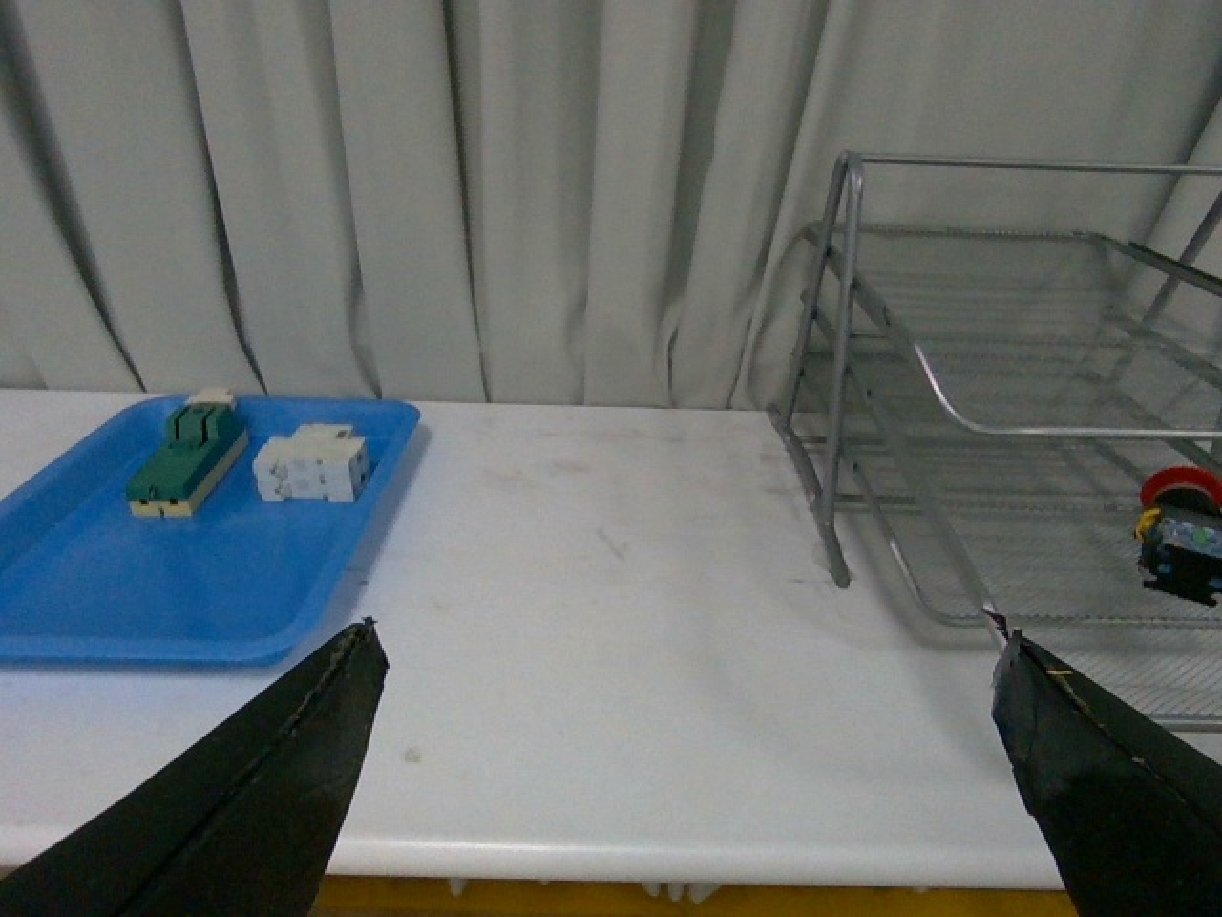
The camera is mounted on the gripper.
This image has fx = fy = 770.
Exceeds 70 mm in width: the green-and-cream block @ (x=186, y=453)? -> no
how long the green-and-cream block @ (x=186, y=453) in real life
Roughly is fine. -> I make the green-and-cream block @ (x=186, y=453) about 118 mm.
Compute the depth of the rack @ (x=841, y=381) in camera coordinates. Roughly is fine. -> 514 mm or so.
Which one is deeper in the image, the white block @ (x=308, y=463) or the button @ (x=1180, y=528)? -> It's the white block.
